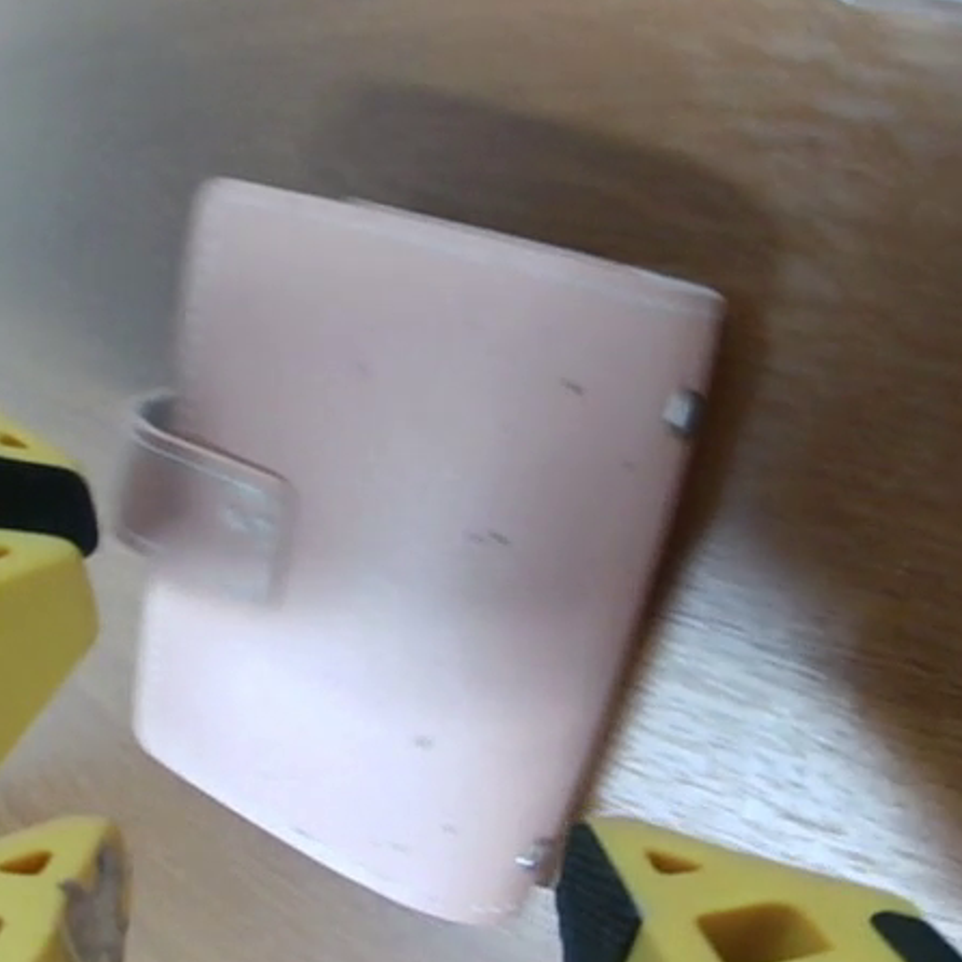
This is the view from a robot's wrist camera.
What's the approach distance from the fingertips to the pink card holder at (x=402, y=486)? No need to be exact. approximately 5 centimetres
